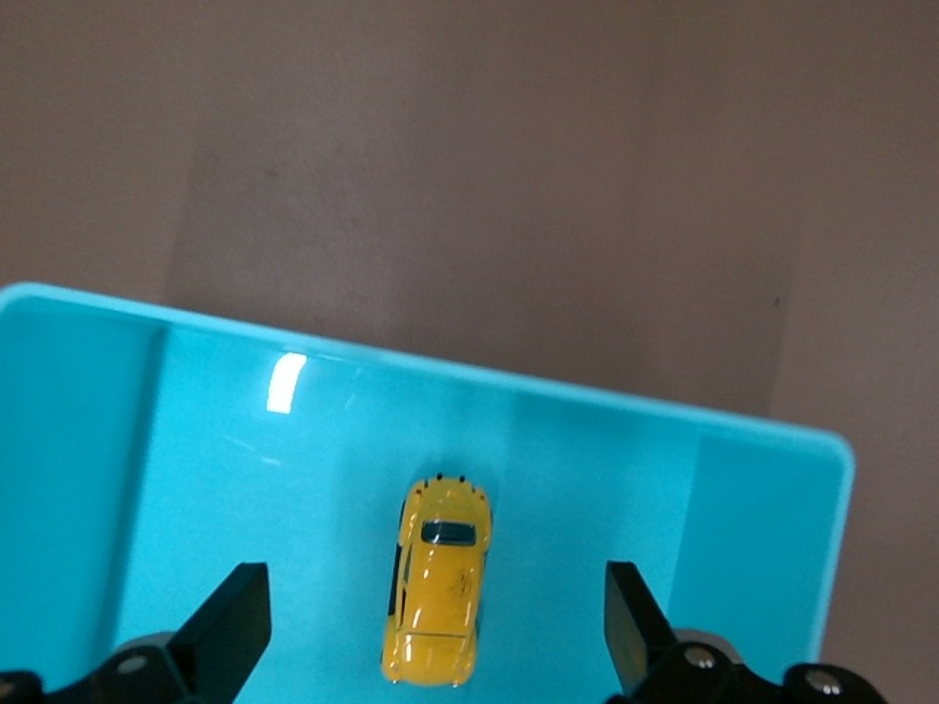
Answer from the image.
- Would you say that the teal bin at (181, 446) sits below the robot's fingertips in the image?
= nope
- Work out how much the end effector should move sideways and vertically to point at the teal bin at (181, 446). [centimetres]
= left by 13.7 / up by 0.7
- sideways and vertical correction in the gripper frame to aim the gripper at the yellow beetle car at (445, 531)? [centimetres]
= left by 0.3 / down by 2.6
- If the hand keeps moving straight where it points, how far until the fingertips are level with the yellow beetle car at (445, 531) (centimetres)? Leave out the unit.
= 9.6
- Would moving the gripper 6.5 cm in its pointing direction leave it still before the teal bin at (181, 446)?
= yep
